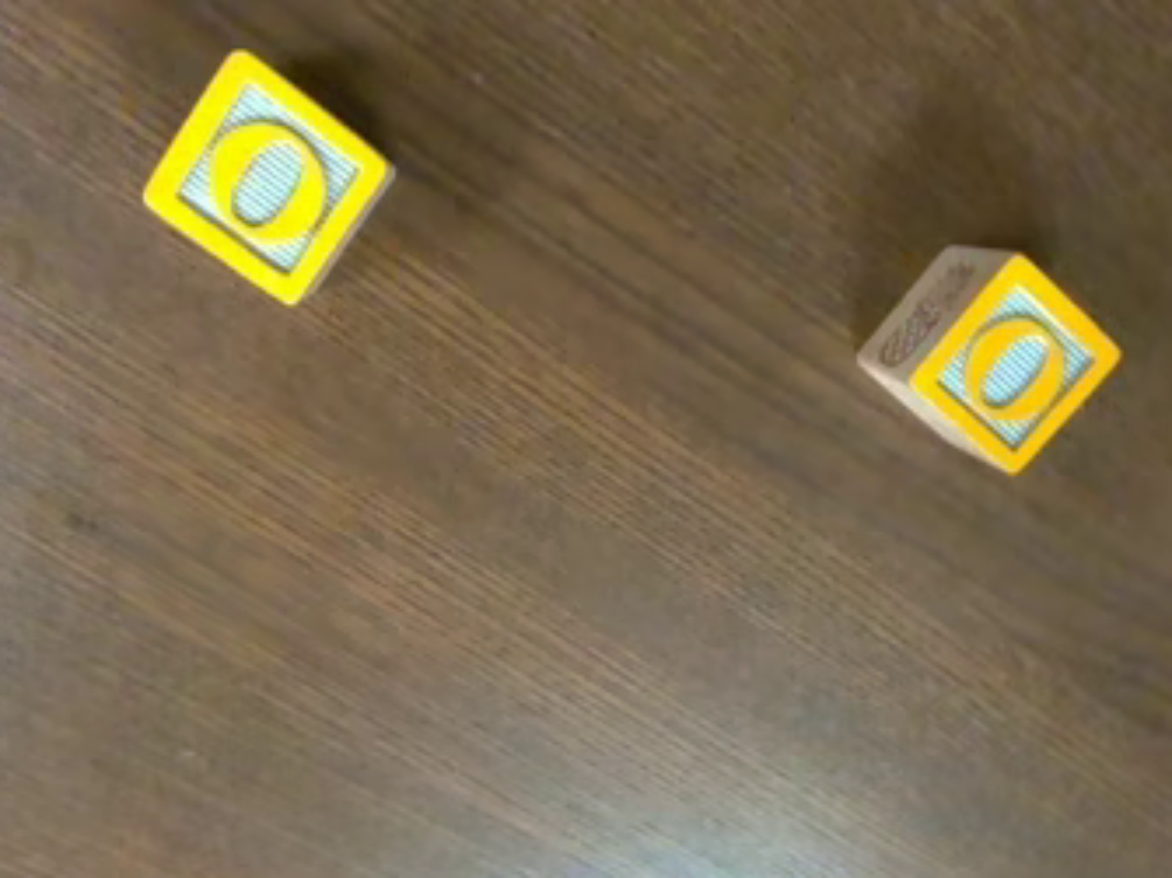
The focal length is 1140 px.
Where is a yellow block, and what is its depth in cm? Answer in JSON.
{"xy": [1023, 362], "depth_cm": 21.3}
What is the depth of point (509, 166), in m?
0.22
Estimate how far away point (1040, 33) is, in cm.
22.3
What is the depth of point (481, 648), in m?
0.26
